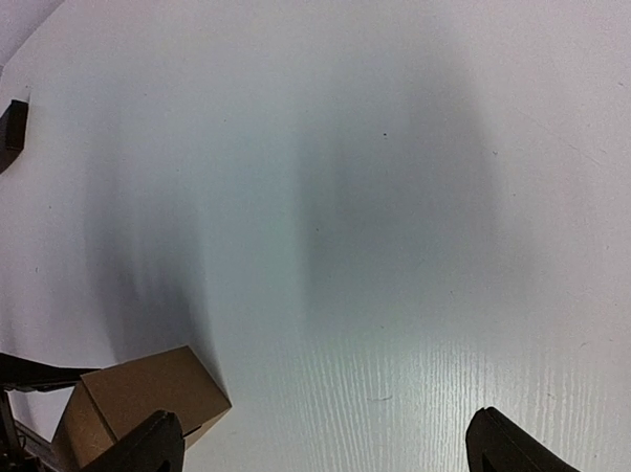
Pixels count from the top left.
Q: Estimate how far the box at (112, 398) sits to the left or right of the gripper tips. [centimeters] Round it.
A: About 13 centimeters to the left.
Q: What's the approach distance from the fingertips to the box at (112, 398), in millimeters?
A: 63 millimeters along the approach axis.
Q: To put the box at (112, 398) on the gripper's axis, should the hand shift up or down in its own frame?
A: You'd move down.
